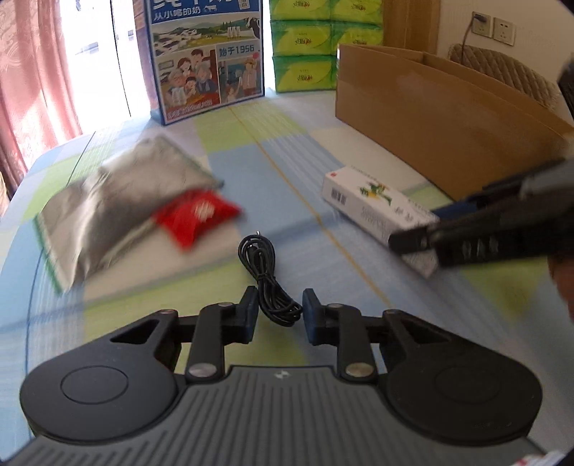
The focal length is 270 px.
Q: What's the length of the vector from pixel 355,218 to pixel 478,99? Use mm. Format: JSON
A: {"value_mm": 169}
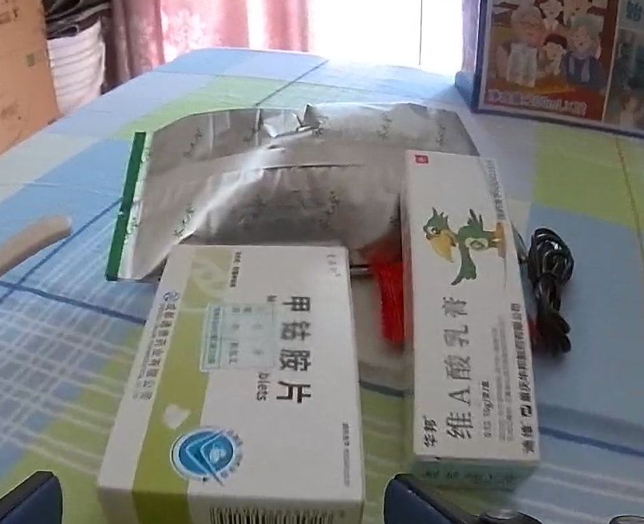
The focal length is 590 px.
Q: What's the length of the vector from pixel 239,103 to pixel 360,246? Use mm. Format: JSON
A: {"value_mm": 264}
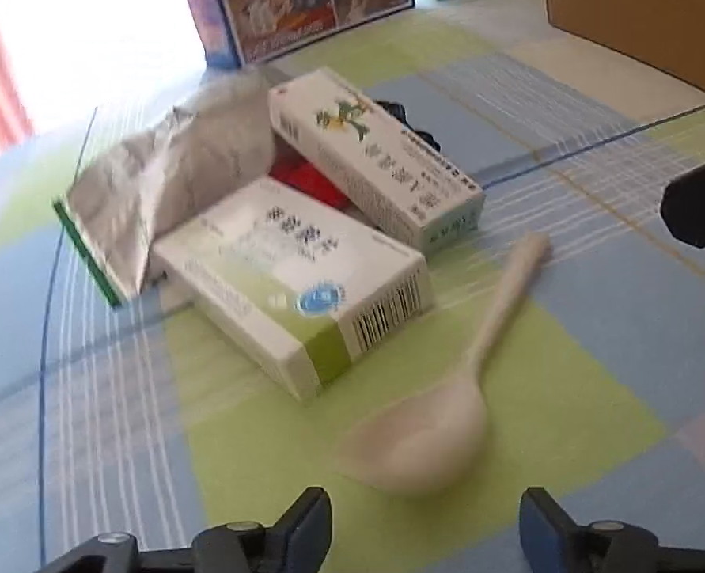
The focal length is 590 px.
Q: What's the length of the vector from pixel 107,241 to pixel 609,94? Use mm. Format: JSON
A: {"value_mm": 328}
